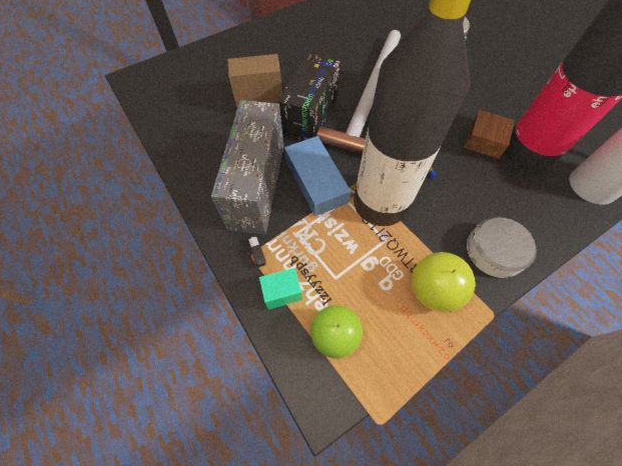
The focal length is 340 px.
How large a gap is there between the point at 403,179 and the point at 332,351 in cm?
22.2

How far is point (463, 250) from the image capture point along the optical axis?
501mm

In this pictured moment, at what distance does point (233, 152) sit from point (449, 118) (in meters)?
0.275

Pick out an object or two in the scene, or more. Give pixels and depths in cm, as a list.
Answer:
- bottle (413, 110): 31.6 cm
- plug (257, 252): 48.3 cm
- block (490, 134): 56.0 cm

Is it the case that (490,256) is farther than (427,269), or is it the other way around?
(490,256)

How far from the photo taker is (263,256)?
1.575 ft

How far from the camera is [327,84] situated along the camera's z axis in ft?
1.799

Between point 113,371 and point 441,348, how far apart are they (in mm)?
1287

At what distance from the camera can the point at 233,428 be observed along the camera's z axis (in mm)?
1183

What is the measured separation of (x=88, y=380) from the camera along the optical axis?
4.118 ft

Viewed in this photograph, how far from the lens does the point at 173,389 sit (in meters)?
1.240

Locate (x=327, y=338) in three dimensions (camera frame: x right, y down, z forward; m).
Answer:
(0.019, 0.122, 0.390)

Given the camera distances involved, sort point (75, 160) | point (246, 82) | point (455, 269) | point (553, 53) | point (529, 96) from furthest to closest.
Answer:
point (75, 160) > point (553, 53) > point (529, 96) > point (246, 82) > point (455, 269)

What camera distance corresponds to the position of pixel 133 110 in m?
0.631

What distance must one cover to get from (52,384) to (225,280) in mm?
1235

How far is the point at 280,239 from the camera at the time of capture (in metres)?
0.508

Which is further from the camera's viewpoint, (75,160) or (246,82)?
(75,160)

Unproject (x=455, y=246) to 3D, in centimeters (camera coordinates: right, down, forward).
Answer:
(21.6, 2.0, 50.4)
